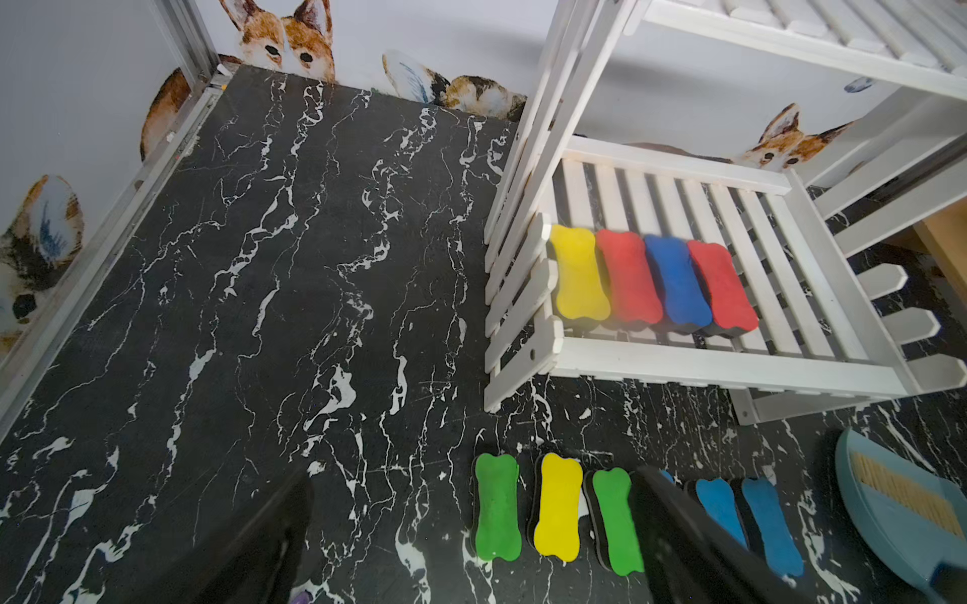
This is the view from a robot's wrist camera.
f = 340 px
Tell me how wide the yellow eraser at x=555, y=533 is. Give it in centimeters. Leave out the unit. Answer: 3.4
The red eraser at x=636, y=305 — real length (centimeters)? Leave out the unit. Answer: 6.5
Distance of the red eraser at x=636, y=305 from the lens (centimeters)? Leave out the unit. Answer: 22.5
